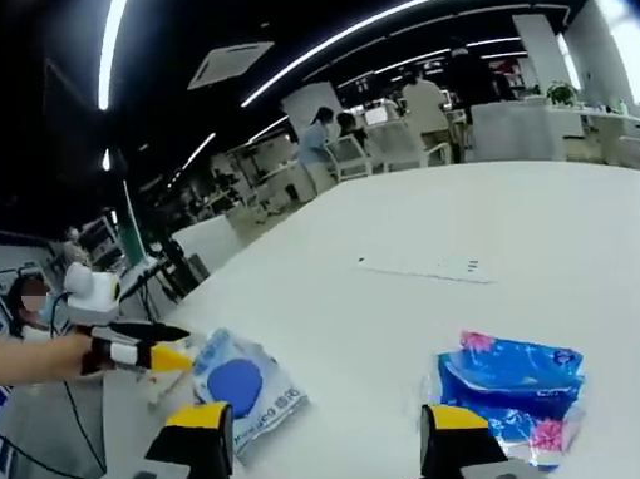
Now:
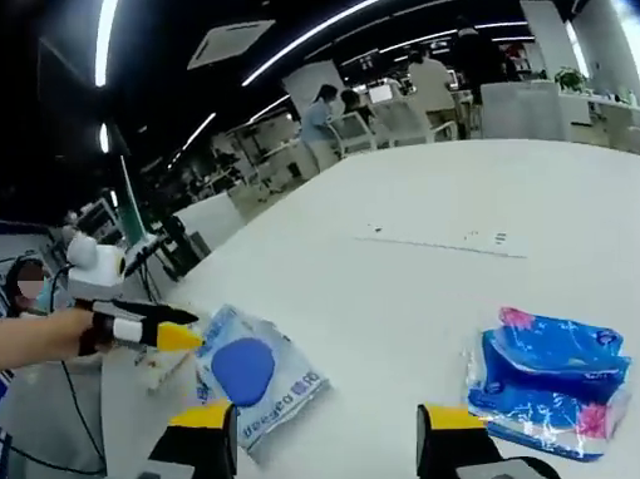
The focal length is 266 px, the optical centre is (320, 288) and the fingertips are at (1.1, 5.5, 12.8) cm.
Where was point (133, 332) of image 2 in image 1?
[129, 356]
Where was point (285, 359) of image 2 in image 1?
[271, 378]
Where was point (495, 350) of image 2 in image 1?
[449, 371]
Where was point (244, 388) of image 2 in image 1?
[235, 402]
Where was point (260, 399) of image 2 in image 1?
[249, 412]
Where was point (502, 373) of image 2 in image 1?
[458, 390]
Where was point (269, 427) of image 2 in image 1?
[255, 435]
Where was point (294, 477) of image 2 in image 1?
out of view
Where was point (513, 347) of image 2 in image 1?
[469, 368]
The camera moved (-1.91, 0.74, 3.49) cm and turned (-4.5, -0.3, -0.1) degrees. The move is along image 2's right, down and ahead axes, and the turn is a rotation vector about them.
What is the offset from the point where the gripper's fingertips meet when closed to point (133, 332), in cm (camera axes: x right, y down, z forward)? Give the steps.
Same point in image 1: (129, 356)
Lens distortion: too large to triangulate
Estimated depth ~ 20.6 cm
Right of the camera ~ -17.9 cm
Down from the camera ~ 4.2 cm
From the fingertips = (right, down, depth) - fingertips = (-17.9, 4.2, 20.6) - (1.1, 5.5, 12.8) = (-19.0, -1.3, 7.8) cm
Would closing now pinch that exact spot? no
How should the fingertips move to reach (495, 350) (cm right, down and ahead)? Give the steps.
Same point in image 1: (449, 371)
Lens distortion: too large to triangulate
Estimated depth ~ 16.1 cm
Right of the camera ~ 12.9 cm
Down from the camera ~ 4.6 cm
From the fingertips = (right, down, depth) - fingertips = (12.9, 4.6, 16.1) - (1.1, 5.5, 12.8) = (11.8, -0.9, 3.3) cm
Would closing now pinch that exact spot? no
